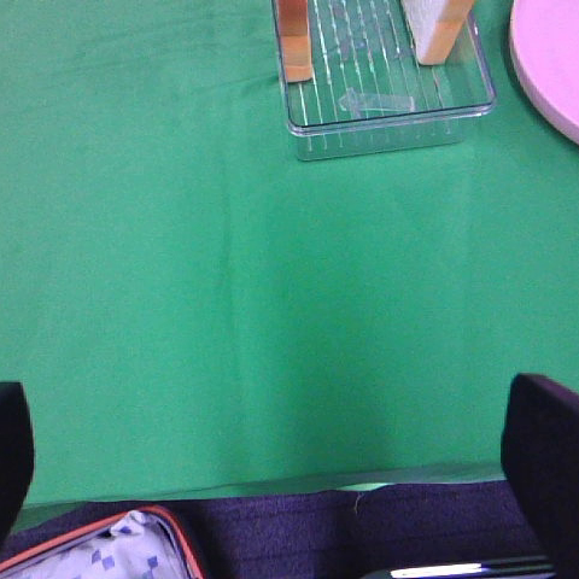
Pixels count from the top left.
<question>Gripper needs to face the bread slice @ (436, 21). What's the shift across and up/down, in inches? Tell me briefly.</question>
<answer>4.7 in right and 3.2 in up.</answer>
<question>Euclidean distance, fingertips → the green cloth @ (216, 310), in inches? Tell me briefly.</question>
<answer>10.6 in from the fingertips.</answer>
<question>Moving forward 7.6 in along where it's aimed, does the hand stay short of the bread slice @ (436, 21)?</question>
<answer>Yes.</answer>
